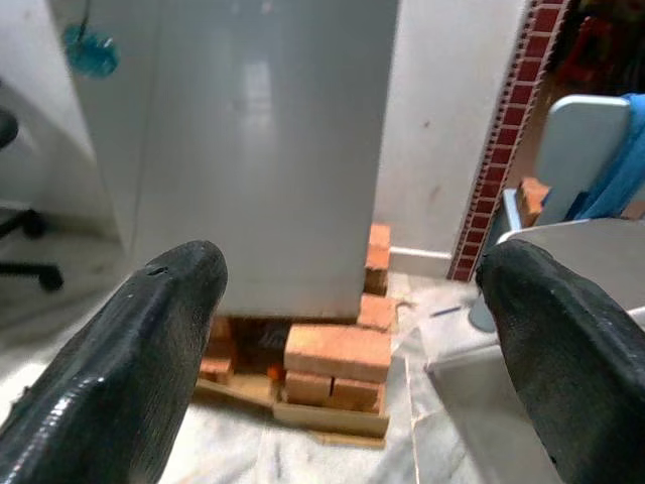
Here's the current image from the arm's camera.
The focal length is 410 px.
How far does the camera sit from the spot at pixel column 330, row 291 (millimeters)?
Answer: That's 796 millimeters.
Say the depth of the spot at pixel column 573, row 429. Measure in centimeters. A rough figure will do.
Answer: I'd say 7 centimeters.
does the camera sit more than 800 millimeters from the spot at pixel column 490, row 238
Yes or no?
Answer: yes
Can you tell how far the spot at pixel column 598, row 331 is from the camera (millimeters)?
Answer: Its depth is about 64 millimeters.
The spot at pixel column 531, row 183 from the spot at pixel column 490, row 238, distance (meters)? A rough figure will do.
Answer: About 0.19 meters, straight-line.
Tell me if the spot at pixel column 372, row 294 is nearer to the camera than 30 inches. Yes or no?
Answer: no
